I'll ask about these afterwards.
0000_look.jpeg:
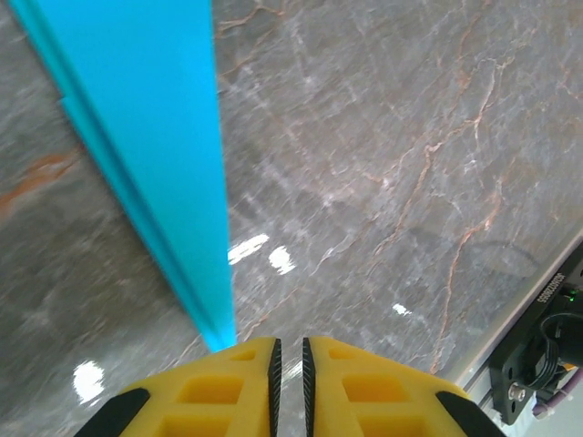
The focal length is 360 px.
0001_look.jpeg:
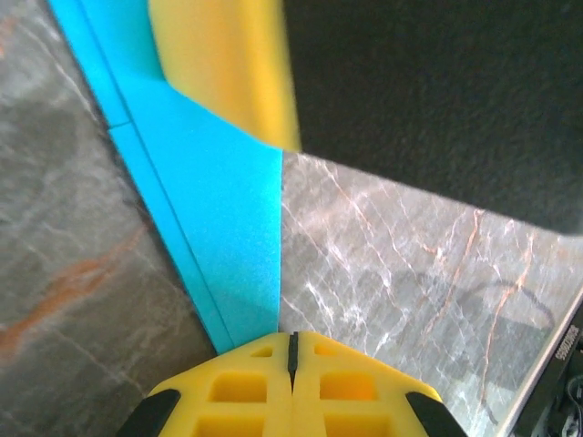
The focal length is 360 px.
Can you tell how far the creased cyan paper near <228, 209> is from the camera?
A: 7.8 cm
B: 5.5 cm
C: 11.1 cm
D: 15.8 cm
A
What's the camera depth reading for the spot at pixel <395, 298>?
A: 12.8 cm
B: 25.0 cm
A
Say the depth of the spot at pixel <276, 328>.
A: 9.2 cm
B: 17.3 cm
A
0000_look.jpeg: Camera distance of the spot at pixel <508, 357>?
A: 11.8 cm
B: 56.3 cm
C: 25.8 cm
C
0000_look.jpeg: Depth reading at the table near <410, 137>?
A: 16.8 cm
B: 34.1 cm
A
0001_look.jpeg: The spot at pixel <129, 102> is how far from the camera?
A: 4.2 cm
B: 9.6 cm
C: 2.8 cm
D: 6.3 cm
D
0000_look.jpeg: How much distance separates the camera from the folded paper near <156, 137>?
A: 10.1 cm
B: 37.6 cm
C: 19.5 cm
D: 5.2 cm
A
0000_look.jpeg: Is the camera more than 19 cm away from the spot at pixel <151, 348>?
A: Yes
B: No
B
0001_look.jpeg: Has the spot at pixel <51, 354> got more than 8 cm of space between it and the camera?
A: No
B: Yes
A
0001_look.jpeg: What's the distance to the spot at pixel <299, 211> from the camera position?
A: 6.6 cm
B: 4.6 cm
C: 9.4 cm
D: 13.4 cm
C
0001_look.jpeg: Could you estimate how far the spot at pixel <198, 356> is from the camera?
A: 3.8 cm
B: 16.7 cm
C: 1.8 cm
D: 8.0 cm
D
